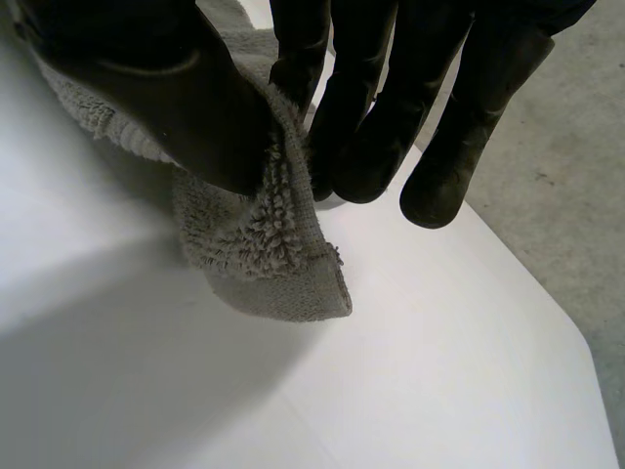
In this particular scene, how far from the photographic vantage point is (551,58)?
53.0 centimetres

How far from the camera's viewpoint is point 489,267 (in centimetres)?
50.2

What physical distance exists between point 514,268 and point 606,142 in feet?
0.693

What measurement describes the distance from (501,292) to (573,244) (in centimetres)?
20.5

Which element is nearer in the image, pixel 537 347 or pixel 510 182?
pixel 537 347

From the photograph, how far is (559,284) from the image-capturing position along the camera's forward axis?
59.8 centimetres

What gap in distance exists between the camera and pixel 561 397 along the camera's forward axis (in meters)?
0.390

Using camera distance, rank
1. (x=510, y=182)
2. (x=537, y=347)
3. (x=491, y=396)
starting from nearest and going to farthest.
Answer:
(x=491, y=396) → (x=537, y=347) → (x=510, y=182)

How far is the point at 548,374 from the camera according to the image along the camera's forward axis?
0.404 meters

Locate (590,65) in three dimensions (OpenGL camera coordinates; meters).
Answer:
(0.378, 0.222, -0.512)

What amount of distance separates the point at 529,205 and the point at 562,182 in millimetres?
54

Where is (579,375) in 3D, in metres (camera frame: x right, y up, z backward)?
(0.333, -0.178, -0.468)

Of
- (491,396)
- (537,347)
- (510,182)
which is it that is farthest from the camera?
(510,182)

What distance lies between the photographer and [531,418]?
322mm

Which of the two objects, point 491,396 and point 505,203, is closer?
point 491,396

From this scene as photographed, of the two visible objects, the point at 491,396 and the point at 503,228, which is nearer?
the point at 491,396

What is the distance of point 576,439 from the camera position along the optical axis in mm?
356

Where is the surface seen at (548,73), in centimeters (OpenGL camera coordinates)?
(33.7, 22.2, -53.6)

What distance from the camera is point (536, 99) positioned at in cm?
55.1

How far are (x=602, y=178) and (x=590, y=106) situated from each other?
4.01 inches

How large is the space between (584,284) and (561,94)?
286mm

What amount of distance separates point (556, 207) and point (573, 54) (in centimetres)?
21.3

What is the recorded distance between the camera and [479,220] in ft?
1.999
